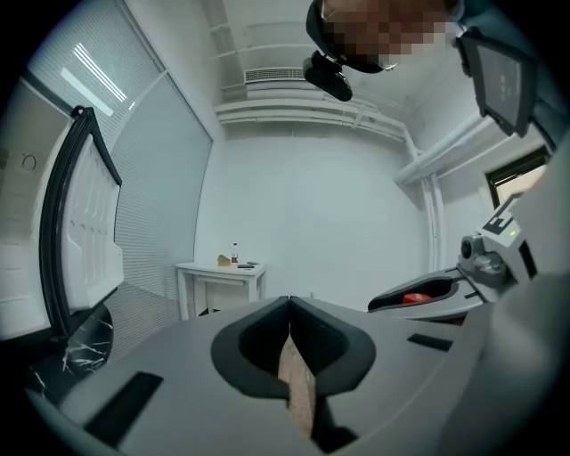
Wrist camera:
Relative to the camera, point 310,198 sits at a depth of 168.3 centimeters.
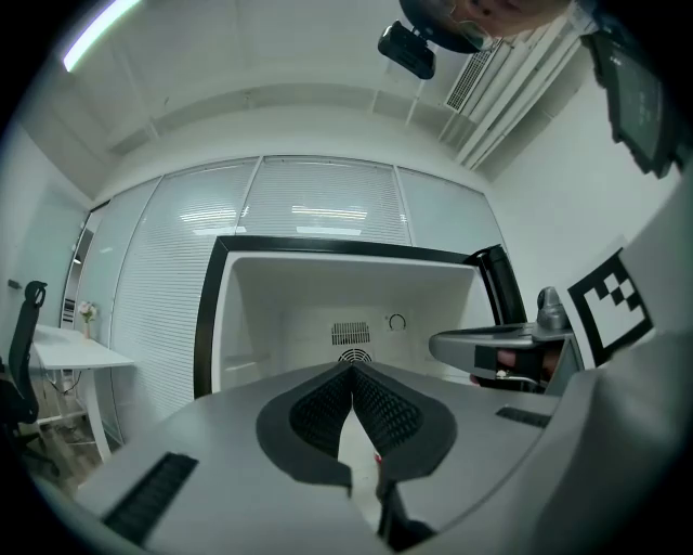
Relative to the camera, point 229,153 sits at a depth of 101.2 centimeters.
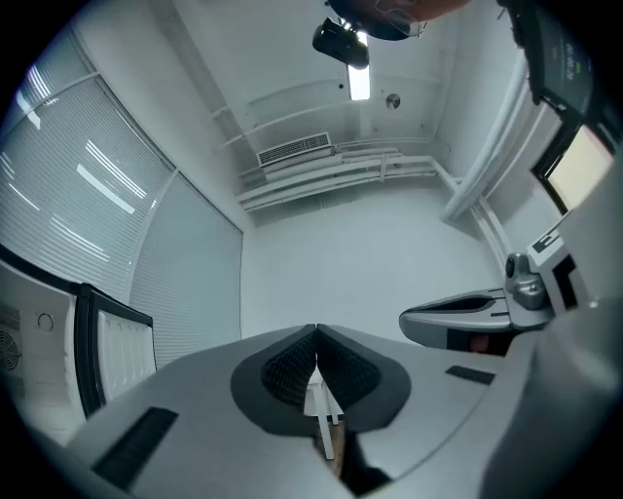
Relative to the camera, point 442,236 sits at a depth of 152.5 centimeters.
